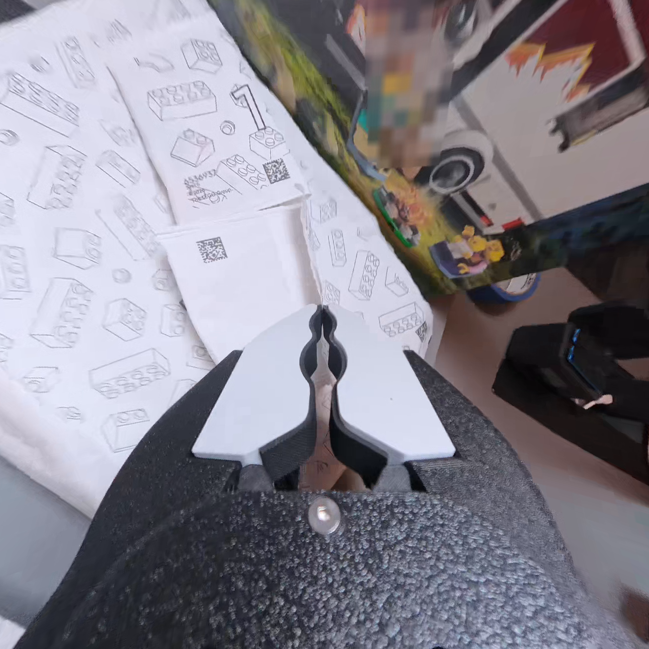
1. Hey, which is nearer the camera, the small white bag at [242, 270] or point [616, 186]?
point [616, 186]
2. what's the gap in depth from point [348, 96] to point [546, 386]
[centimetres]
15.0 cm
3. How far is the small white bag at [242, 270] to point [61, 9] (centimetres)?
14.2 cm
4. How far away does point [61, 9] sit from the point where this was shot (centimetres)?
12.5 cm
